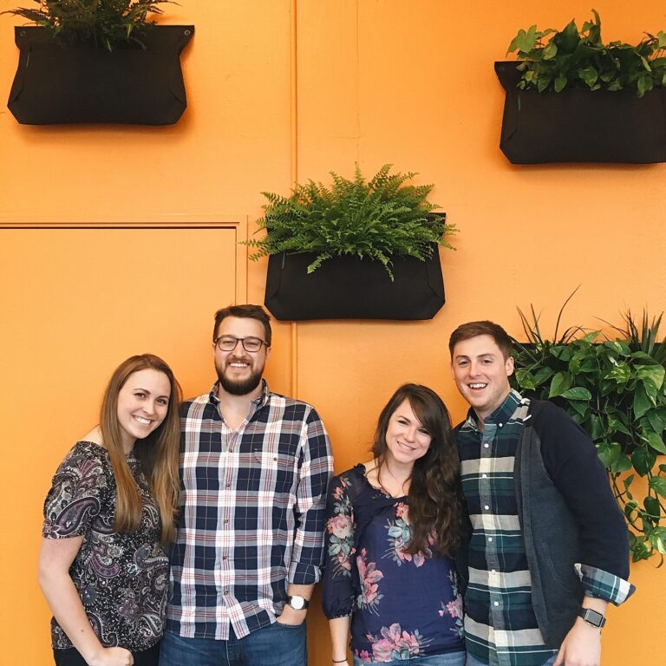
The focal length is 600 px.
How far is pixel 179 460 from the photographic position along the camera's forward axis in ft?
6.88

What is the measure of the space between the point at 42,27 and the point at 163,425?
1.78 meters

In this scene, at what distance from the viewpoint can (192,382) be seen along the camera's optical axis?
2570mm

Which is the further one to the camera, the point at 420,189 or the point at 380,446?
the point at 420,189

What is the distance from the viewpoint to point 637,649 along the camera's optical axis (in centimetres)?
241

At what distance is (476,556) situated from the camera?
1857 millimetres

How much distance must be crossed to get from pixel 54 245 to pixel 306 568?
1709mm

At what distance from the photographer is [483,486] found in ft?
6.14

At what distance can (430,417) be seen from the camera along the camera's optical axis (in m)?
1.96

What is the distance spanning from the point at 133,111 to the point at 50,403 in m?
1.27

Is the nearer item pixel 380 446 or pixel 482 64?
pixel 380 446

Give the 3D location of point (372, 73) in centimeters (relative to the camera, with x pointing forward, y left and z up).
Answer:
(266, -17, 114)

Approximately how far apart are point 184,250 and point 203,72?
2.62ft

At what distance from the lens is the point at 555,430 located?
5.81ft

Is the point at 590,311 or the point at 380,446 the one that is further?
the point at 590,311

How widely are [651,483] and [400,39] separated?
2113 mm

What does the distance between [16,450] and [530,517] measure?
2051mm

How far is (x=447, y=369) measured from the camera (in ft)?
8.43

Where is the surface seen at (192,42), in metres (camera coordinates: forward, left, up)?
(2.66, 0.62, 1.28)

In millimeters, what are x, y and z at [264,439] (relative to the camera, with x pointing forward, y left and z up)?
(2129, 243, -375)

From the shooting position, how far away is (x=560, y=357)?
231cm
